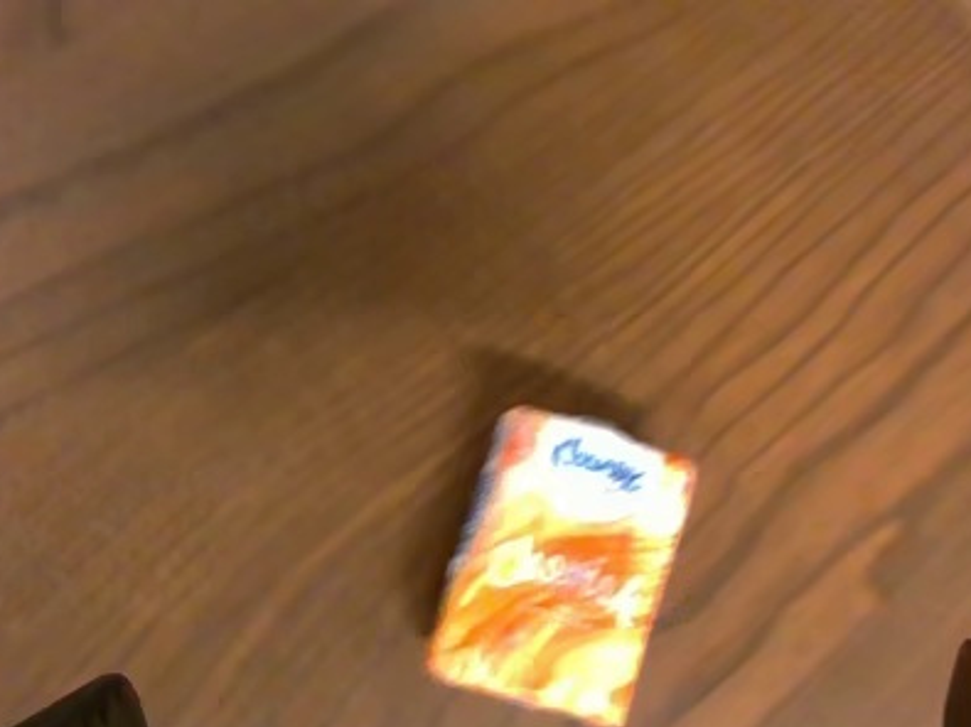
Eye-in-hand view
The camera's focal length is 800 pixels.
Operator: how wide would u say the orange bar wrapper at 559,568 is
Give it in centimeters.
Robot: 5.4 cm
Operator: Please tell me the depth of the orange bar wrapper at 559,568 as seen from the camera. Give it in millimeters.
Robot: 209 mm
